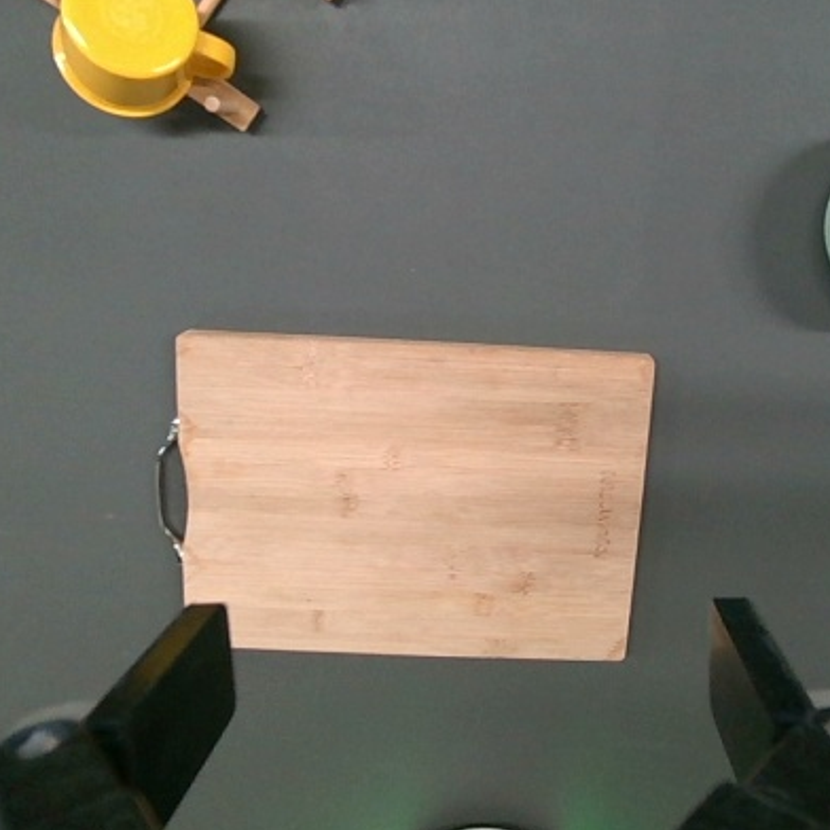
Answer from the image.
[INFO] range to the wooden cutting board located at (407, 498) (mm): 594
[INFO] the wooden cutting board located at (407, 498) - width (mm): 327
